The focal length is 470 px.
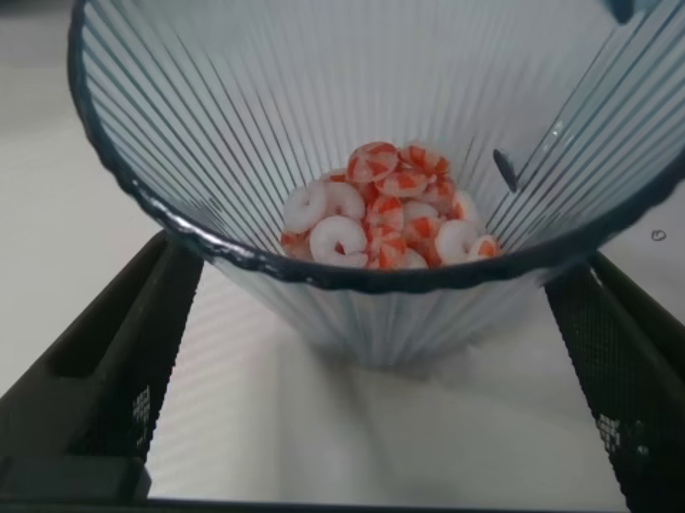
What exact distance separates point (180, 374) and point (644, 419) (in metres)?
0.13

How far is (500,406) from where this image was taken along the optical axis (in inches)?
5.68

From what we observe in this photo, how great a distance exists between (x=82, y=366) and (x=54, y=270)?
10.8 centimetres

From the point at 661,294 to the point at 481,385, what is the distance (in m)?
0.07

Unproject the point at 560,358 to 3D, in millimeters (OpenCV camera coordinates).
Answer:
(69, 33, 149)

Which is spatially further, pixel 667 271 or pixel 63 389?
pixel 667 271

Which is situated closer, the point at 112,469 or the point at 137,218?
the point at 112,469

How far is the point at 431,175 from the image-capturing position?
14.9cm

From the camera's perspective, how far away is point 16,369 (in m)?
0.15

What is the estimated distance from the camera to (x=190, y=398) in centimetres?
14.9

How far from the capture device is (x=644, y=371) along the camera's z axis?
0.08 meters

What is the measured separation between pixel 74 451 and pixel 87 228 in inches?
5.10

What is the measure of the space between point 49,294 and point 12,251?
0.03 m

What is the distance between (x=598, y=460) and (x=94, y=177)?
0.665ft

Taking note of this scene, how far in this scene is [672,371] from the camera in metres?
0.08

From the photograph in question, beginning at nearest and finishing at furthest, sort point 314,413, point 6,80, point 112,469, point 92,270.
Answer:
1. point 112,469
2. point 314,413
3. point 92,270
4. point 6,80

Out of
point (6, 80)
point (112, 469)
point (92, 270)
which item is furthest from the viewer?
point (6, 80)

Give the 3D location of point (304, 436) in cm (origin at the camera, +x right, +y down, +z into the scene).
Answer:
(-1.2, 5.6, 14.3)

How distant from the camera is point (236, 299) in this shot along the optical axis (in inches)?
6.31

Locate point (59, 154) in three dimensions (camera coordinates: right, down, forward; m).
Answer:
(-0.117, -0.042, 0.187)

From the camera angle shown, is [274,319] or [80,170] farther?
[80,170]

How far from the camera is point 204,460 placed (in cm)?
14.1

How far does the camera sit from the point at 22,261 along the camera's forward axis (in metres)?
0.17
